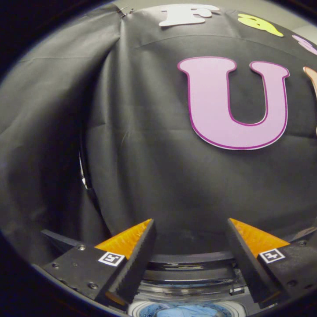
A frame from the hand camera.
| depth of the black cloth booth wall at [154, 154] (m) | 0.324 |
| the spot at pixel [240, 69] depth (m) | 0.246 |
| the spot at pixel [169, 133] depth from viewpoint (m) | 0.312 |
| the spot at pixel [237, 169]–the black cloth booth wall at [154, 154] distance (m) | 0.190 |
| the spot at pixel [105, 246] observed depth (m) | 0.086 |
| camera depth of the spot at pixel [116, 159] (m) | 0.342 |
